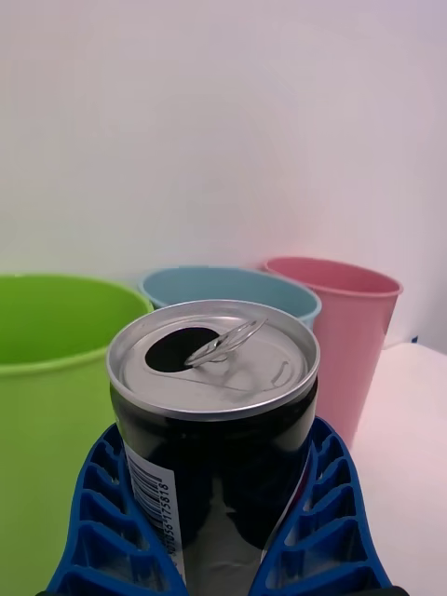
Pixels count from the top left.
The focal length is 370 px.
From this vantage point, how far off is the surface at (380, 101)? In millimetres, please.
515
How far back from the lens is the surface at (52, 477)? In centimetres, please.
20.8
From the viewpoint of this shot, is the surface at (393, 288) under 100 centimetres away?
Yes
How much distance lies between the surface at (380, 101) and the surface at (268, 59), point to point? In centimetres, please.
21.6
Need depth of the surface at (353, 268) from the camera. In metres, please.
0.505
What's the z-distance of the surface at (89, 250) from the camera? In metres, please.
0.346
